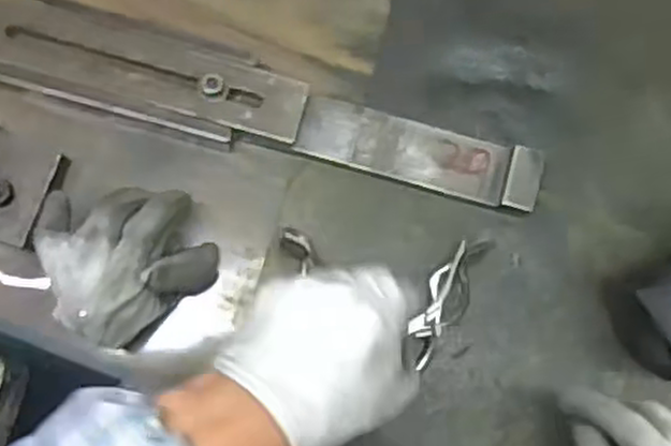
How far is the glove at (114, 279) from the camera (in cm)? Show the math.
Opposite edges: (35, 252), (219, 252)
Real size ~ 10.4 cm
Size in pixels = 219 - 35 = 184 px
Focal length ~ 810 px
Depth = focal length * real size / size in pixels = 810 * 10.4 / 184 = 45.8 cm
